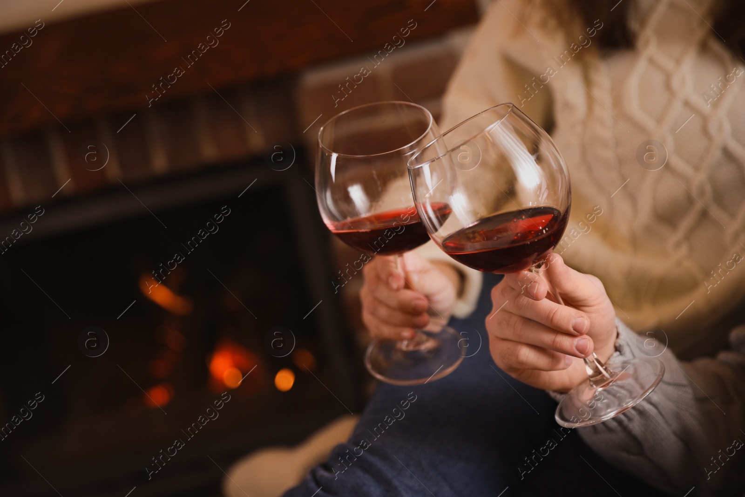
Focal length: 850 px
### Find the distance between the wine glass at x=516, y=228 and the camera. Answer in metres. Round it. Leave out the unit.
0.48

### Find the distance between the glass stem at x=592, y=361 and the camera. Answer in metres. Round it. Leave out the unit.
0.53

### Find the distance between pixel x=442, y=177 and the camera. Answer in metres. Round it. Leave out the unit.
0.49

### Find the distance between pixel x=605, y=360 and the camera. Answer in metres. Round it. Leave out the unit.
0.55

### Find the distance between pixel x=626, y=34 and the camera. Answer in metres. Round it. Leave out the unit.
0.66

